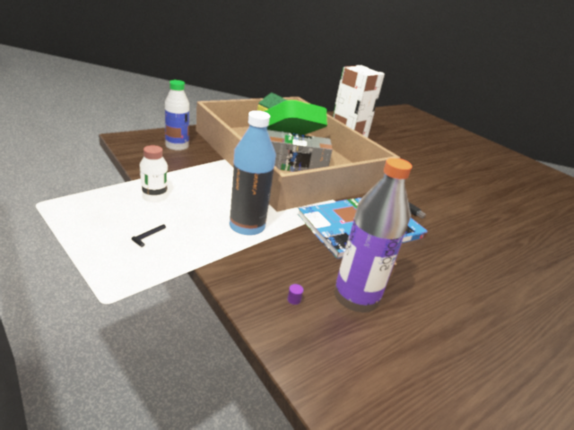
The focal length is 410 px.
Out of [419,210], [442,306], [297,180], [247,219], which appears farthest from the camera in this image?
[419,210]

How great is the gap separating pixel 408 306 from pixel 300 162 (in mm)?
415

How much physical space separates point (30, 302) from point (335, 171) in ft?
3.641

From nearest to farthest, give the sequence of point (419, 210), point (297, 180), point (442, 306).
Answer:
point (442, 306) < point (297, 180) < point (419, 210)

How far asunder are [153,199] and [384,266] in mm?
423

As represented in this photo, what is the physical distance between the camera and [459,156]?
114.3 cm

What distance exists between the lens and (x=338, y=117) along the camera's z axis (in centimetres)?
102.7

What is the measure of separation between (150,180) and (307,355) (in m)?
0.404

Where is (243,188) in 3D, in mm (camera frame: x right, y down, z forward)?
(-68, -41, 636)

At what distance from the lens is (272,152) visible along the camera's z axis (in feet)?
2.047

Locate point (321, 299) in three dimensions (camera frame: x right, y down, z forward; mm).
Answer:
(49, 121, 581)

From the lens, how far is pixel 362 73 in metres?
0.940

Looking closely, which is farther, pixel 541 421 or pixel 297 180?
pixel 297 180

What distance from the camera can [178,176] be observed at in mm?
821

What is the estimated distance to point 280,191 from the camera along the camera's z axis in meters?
0.735

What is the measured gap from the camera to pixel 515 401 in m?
0.482

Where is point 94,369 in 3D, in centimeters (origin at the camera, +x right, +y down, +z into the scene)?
(-53.8, 43.3, 113.7)

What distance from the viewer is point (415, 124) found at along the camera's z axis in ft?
4.356

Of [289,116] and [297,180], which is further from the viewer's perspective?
[289,116]

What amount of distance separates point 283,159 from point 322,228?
240 millimetres

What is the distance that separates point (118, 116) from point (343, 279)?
100.05 inches

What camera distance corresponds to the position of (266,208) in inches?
26.59
